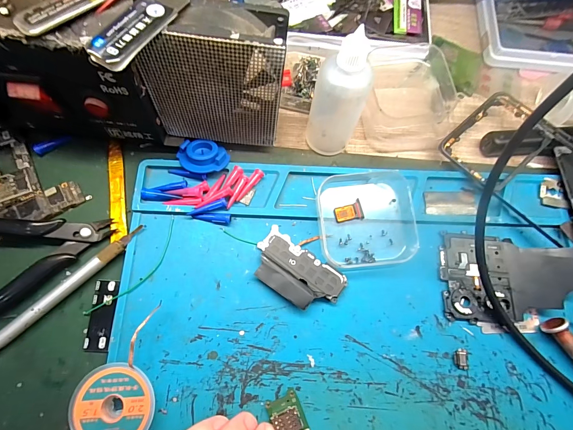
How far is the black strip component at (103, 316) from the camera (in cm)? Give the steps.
Edges: (106, 279), (92, 352)
Real span ≈ 4.7 cm
Span in the image = √((106 − 92)² + (352 − 279)²) = 74 px
Focal length ≈ 290 px
Distance = focal length × real span / span in the image = 290 × 4.7 / 74 = 18.4 cm
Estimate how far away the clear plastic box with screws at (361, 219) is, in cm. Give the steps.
Edges: (318, 219), (415, 219)
Real span ≈ 6.8 cm
Span in the image = 415 − 318 = 97 px
Distance = focal length × real span / span in the image = 290 × 6.8 / 97 = 20.3 cm
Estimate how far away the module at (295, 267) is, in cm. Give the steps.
Edges: (257, 244), (335, 301)
Real span ≈ 6.5 cm
Span in the image = √((335 − 257)² + (301 − 244)²) = 97 px
Distance = focal length × real span / span in the image = 290 × 6.5 / 97 = 19.4 cm
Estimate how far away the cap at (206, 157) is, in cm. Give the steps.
Edges: (176, 153), (229, 160)
Real span ≈ 3.8 cm
Span in the image = √((229 − 176)² + (160 − 153)²) = 53 px
Distance = focal length × real span / span in the image = 290 × 3.8 / 53 = 20.8 cm
